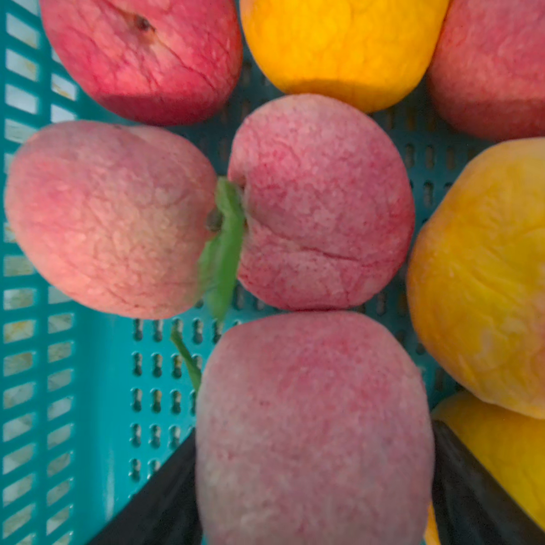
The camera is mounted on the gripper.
1. can u tell if the teal basket @ (26, 409) is left or right of gripper
left
2. How far is the teal basket @ (26, 409) from where the picture was taken (m)? Number only.
0.105
